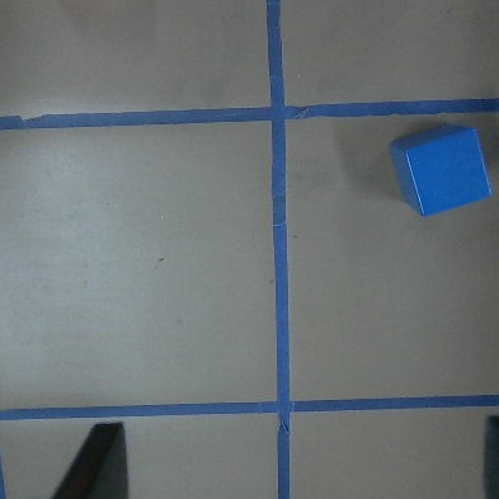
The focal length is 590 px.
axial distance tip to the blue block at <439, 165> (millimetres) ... 242
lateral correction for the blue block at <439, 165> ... right
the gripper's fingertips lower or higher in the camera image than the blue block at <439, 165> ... lower
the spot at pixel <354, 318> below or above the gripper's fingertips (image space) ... above
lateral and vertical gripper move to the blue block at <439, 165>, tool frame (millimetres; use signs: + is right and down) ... [109, -67]
